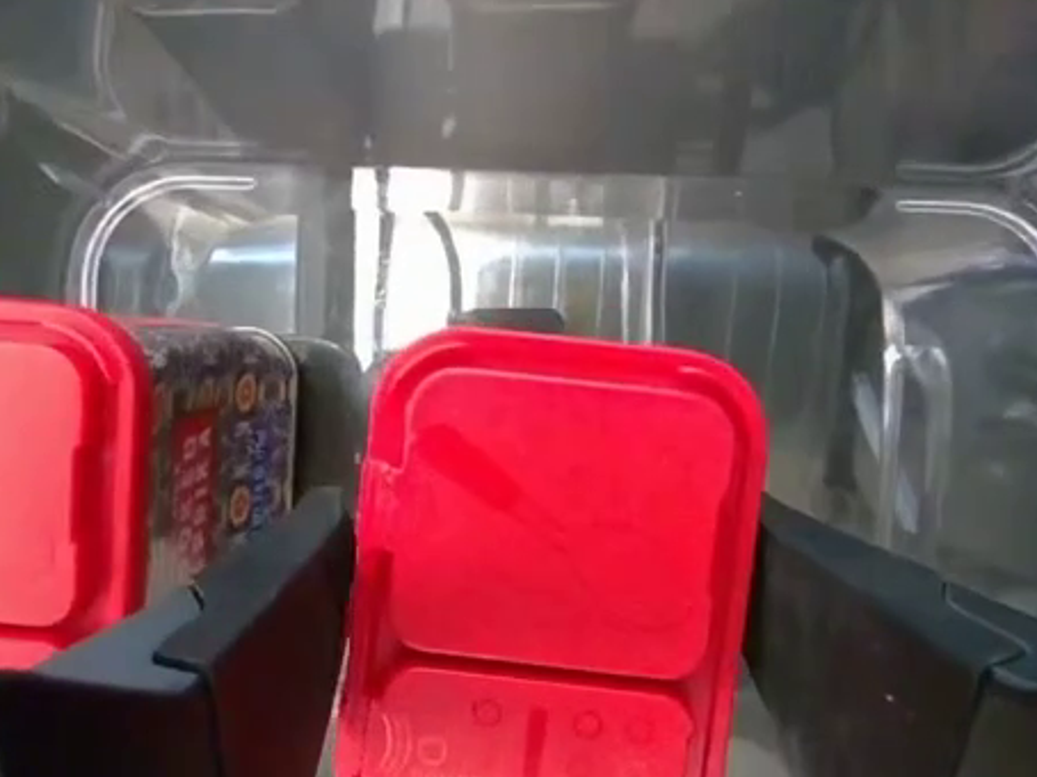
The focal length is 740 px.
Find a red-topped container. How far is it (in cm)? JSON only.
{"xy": [556, 561], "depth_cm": 8.5}
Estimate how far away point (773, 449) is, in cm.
16.7
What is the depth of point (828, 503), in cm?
16.7
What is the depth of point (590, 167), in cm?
16.6
